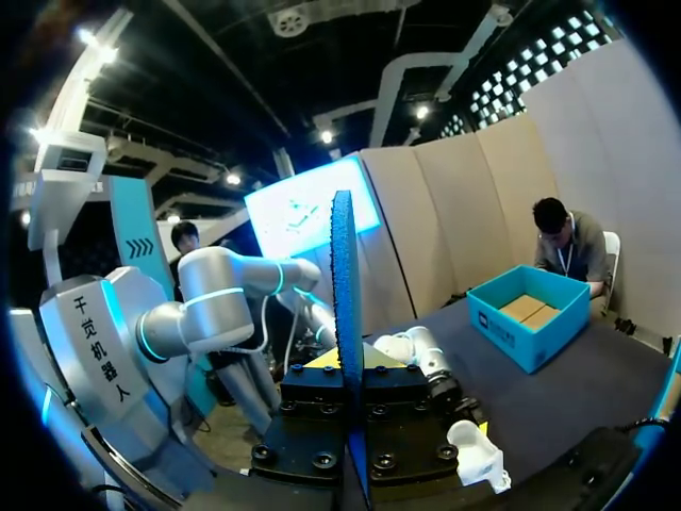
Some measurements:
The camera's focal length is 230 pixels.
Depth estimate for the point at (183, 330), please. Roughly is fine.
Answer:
about 30 centimeters
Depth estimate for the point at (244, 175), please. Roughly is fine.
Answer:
about 483 centimeters
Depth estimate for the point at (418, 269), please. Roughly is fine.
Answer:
about 211 centimeters
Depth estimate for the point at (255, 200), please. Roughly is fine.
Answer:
about 172 centimeters
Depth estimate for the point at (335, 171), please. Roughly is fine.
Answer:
about 178 centimeters
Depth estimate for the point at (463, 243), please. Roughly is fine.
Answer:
about 228 centimeters
